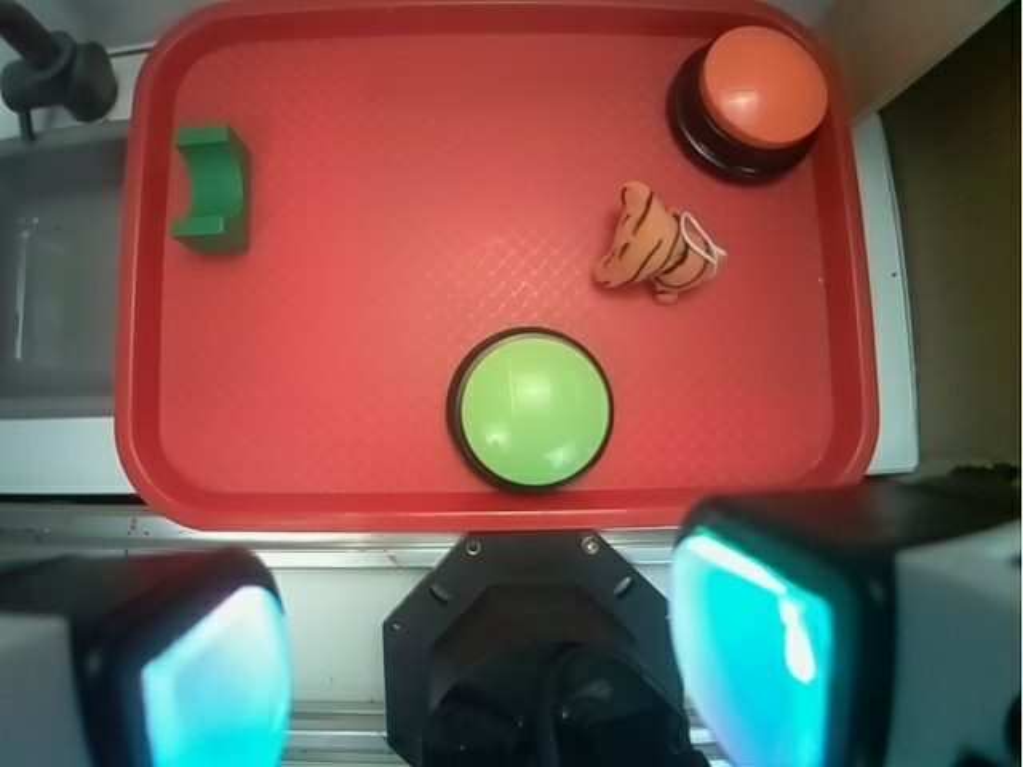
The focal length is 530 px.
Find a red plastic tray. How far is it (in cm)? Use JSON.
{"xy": [160, 464], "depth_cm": 27.8}
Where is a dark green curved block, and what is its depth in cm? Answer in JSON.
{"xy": [214, 189], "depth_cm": 28.2}
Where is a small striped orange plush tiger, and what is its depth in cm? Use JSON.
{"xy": [656, 245], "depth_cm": 25.2}
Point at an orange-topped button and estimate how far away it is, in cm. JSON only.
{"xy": [766, 88], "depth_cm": 26.9}
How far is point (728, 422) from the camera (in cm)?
28.8
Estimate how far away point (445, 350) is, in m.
0.29
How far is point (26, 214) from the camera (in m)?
0.29
